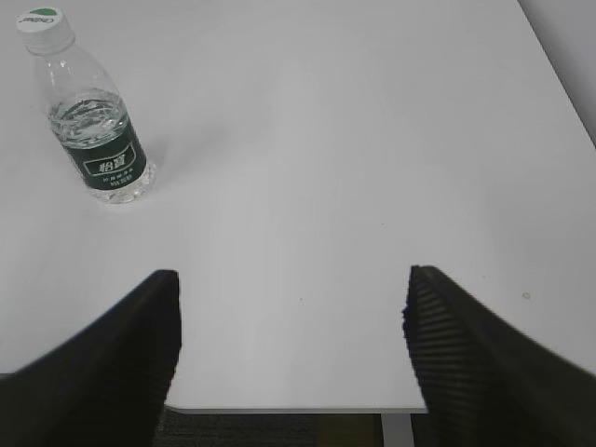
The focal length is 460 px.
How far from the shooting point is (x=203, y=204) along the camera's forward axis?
1.397 ft

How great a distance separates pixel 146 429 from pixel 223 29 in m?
0.572

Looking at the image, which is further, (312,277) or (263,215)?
(263,215)

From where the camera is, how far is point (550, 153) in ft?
1.498

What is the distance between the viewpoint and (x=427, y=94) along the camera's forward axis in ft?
1.680

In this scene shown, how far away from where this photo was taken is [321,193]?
16.98 inches

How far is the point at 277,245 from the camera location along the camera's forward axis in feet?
1.305

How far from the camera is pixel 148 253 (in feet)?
1.293

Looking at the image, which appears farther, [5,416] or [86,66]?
[86,66]

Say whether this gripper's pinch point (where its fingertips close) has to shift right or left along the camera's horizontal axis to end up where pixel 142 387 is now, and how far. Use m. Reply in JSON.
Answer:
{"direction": "left", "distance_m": 0.031}

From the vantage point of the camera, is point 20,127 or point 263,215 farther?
point 20,127

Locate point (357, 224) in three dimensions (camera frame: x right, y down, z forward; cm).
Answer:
(5.1, 1.6, 40.9)

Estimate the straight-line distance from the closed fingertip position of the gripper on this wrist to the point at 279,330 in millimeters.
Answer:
242

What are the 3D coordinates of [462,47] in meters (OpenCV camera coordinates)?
(0.198, -0.195, 0.562)

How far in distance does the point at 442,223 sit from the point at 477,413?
13.48 inches

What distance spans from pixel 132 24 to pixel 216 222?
1.136 feet

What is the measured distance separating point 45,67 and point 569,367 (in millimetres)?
364

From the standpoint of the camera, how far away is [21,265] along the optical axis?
38.8 cm

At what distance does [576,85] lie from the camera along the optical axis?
544 mm

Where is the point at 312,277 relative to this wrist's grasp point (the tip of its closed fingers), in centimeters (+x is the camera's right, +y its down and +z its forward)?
(1.1, 3.4, 25.7)

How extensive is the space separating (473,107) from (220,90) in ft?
0.922

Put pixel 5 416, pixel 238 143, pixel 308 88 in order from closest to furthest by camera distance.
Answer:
pixel 5 416 → pixel 238 143 → pixel 308 88

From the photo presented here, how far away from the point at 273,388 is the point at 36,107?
404 millimetres

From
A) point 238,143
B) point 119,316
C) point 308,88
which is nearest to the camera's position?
point 119,316

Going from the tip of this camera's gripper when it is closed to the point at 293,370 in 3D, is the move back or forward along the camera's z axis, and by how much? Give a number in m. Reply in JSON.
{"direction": "forward", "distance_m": 0.213}

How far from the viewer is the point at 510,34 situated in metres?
0.576

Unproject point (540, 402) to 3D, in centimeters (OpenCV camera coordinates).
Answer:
(3.3, 2.7, 6.4)
